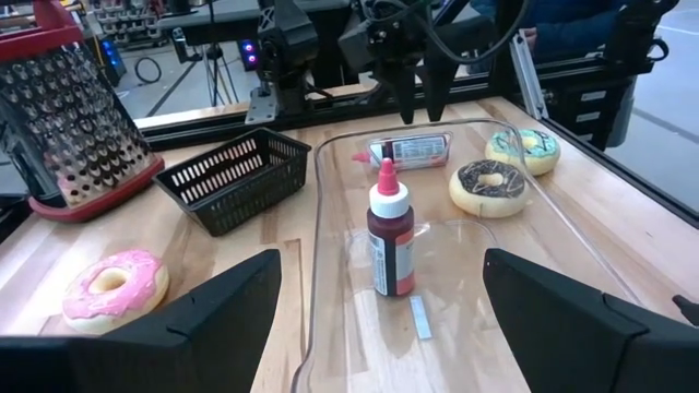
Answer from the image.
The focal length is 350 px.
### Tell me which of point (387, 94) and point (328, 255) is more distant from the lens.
Point (387, 94).

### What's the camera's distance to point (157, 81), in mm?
3827mm.

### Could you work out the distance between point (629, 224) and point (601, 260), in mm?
65mm.

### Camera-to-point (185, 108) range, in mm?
3135mm.

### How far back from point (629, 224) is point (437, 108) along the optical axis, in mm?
70mm.

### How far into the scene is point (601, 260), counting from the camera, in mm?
303mm.

